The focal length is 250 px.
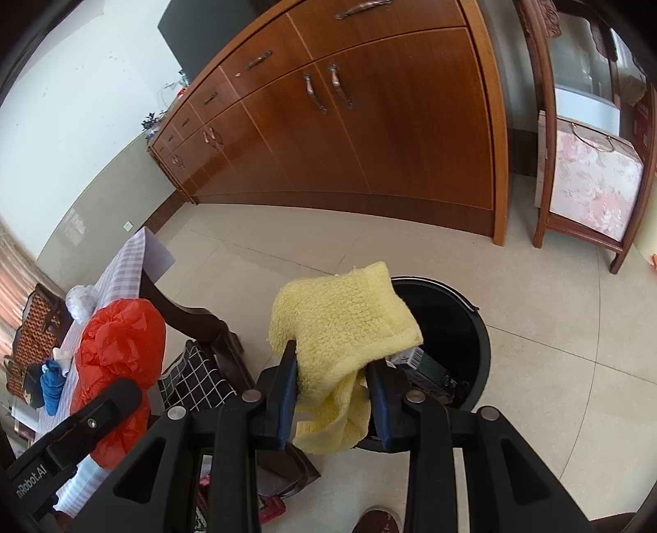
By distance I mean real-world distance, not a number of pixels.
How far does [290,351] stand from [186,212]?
97.02 inches

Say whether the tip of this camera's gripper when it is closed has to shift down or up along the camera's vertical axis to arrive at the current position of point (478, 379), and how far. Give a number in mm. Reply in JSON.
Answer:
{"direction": "down", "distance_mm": 72}

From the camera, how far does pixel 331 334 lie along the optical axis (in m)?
0.098

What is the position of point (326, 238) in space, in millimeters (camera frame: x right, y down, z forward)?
(-18, -156, 889)

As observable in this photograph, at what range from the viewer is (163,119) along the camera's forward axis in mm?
1628

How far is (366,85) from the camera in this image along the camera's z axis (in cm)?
44.7

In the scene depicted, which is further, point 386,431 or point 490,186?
point 490,186

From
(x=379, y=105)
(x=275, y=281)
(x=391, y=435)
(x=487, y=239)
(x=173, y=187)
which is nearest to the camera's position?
(x=391, y=435)

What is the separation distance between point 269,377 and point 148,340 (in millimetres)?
76

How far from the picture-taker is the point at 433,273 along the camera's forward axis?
24.66 inches

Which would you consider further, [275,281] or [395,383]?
[275,281]

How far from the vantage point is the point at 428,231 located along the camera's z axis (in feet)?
2.354

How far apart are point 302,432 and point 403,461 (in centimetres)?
43.4

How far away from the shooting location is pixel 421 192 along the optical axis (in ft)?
2.102

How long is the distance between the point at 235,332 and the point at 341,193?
60.2 cm

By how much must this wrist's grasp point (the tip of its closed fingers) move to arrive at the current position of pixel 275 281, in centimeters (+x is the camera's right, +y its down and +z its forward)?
(-19.5, -4.1, 73.2)

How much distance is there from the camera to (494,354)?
438mm

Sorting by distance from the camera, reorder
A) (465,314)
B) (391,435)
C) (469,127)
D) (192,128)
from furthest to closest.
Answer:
1. (192,128)
2. (469,127)
3. (465,314)
4. (391,435)

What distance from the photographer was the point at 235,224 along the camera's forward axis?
1.315 meters

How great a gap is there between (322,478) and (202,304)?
2.746 feet

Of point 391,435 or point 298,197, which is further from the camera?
point 298,197

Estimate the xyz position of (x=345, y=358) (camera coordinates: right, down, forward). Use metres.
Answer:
(0.005, 0.028, 0.090)

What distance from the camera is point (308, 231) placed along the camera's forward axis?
96.2cm

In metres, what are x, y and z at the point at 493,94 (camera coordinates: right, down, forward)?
(0.305, -0.353, 0.299)

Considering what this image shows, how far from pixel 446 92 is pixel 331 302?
20.55 inches

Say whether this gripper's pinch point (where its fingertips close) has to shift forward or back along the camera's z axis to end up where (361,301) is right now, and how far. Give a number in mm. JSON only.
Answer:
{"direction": "back", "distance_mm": 28}

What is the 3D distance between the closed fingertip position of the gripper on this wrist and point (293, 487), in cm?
40.1
